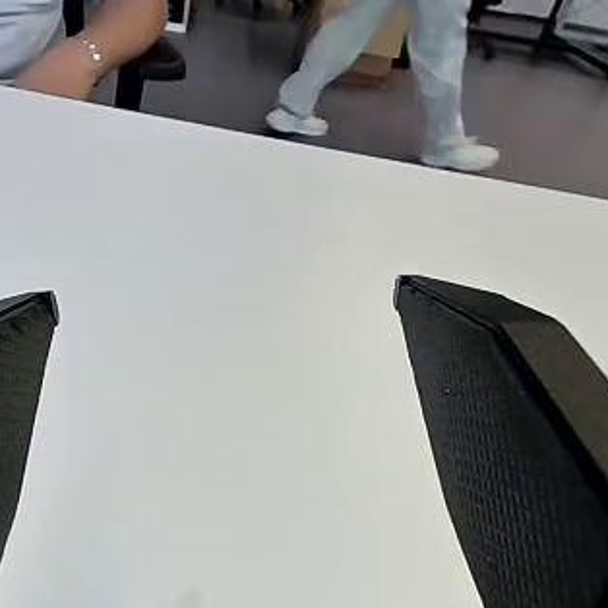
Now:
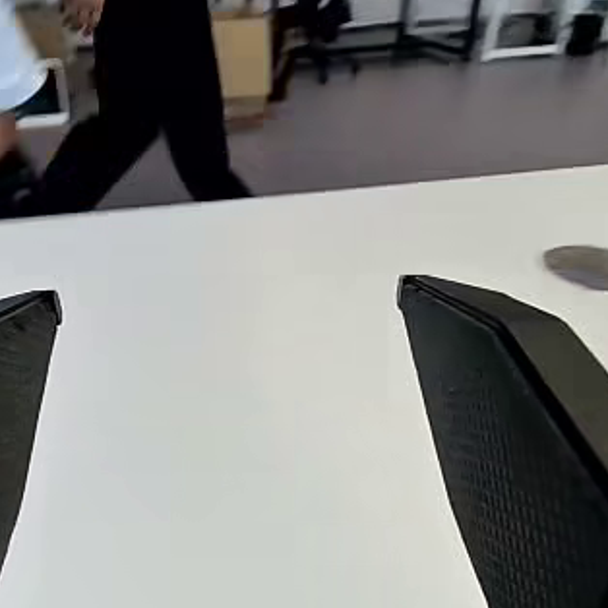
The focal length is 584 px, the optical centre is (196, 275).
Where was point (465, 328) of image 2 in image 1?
on the gripper
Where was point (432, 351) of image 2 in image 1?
on the gripper
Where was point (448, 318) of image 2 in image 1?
on the gripper
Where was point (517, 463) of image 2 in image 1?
on the gripper
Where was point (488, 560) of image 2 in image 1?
on the gripper
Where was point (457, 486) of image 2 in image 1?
on the gripper
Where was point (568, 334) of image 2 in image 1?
on the gripper
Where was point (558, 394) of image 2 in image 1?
on the gripper
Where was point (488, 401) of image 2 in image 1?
on the gripper
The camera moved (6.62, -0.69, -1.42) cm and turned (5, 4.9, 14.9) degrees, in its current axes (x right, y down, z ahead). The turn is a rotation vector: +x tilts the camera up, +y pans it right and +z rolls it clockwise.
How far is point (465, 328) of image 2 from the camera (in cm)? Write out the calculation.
Same point in image 1: it moves with the camera, so can't triangulate
Depth by eye ≈ 7.6 cm
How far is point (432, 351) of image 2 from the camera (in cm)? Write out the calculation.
Same point in image 1: it moves with the camera, so can't triangulate
Depth by eye ≈ 8.7 cm
